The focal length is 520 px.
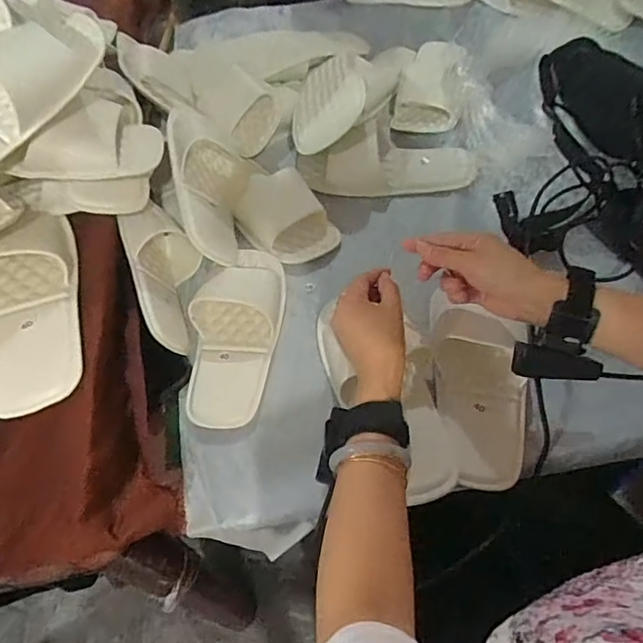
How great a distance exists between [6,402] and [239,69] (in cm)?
58.4

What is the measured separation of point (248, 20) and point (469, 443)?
0.965m

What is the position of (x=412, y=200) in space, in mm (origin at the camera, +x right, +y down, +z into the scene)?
(121, -162, 702)

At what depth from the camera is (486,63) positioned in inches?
31.32

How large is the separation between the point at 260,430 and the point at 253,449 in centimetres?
2.0

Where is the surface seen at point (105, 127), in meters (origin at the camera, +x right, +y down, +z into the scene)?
(-0.226, -0.203, 0.542)

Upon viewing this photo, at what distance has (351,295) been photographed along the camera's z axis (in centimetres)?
49.9

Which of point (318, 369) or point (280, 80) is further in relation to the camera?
point (280, 80)

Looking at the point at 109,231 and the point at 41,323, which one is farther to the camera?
the point at 109,231

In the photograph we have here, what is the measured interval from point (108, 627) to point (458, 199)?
1.053m

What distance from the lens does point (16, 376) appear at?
0.446 meters

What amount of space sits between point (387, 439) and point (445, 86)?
1.906ft

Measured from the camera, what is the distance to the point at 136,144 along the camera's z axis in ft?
1.860

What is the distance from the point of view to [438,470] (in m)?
0.481

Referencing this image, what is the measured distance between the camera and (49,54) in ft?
1.595

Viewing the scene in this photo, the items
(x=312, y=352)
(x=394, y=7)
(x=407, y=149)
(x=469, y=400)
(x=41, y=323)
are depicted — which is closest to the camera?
(x=41, y=323)

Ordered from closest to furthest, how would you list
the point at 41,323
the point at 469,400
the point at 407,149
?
the point at 41,323
the point at 469,400
the point at 407,149

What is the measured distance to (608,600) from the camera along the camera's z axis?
10.27 inches

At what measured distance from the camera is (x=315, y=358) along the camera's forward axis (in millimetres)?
572

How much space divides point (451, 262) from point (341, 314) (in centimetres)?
11.6

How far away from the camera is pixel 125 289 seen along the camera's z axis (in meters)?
0.537

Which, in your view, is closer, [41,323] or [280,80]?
[41,323]

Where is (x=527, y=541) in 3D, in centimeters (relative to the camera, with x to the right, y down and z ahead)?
(20.5, 22.0, 52.7)
